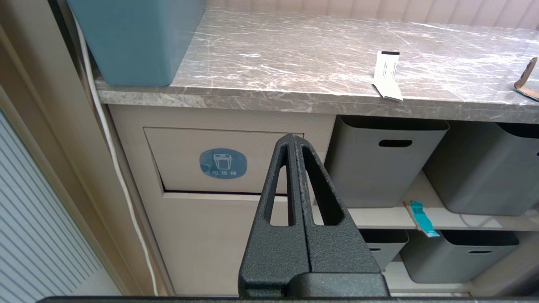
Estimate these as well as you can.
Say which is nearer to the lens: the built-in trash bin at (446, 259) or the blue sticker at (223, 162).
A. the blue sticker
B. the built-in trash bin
A

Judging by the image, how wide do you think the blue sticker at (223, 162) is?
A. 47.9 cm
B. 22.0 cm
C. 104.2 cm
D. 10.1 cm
D

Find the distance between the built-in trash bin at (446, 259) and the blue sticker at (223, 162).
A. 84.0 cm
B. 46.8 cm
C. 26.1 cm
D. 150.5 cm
A

